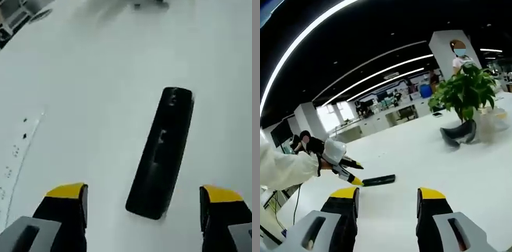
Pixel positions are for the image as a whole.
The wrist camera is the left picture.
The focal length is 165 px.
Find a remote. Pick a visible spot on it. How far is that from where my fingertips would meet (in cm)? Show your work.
Where the fingertips would meet: pixel (142, 167), depth: about 12.4 cm
Remote: pixel (160, 151), depth: about 17.0 cm
Forward = object depth - fingertip depth = 17.0 - 12.4 = 4.6 cm
Right of the fingertips: about 1.8 cm
Down from the fingertips: about 0.0 cm
Straight-line distance = sqrt(forward^2 + right^2 + down^2) = sqrt(4.6^2 + 1.8^2 + 0.0^2) = 4.9 cm
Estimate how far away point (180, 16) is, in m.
0.32
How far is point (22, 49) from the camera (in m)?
0.42
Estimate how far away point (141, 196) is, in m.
0.15
